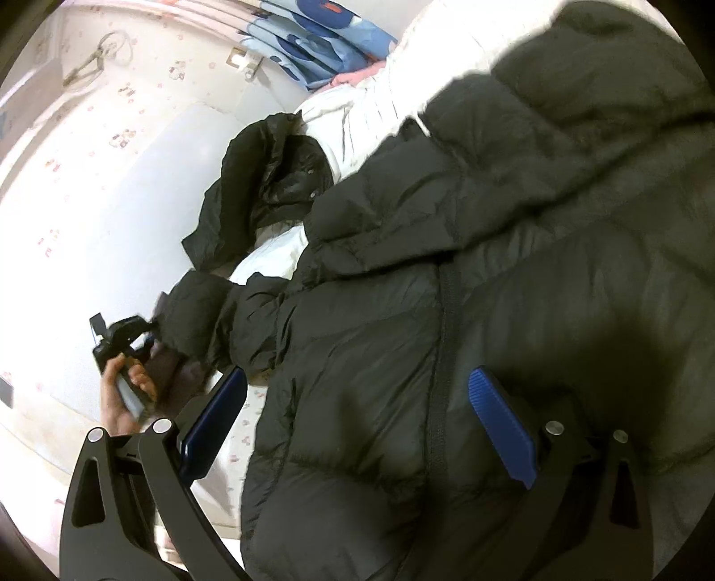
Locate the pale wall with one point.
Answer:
(112, 179)

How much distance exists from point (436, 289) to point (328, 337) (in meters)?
0.102

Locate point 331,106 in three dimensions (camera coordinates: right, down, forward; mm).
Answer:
(-70, -529, 668)

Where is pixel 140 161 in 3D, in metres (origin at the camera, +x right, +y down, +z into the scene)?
(-0.816, -0.486, 0.721)

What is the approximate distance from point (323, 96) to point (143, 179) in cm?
70.3

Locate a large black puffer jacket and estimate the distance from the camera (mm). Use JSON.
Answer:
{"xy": [447, 313], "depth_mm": 161}

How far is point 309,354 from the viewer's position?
243mm

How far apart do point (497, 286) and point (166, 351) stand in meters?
0.520

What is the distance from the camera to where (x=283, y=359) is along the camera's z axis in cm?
28.6

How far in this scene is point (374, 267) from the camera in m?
0.233

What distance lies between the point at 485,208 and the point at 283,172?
60.1 centimetres

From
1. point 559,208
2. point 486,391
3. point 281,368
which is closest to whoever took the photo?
point 486,391

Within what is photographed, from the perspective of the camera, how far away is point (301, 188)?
621 mm

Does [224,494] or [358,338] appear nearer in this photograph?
[358,338]

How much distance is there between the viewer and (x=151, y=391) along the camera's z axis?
28.8 cm

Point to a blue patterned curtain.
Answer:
(313, 45)

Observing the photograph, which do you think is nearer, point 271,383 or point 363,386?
point 363,386

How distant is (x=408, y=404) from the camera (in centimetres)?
14.4

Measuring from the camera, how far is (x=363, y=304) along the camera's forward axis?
0.727 feet

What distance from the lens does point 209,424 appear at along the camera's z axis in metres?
0.074
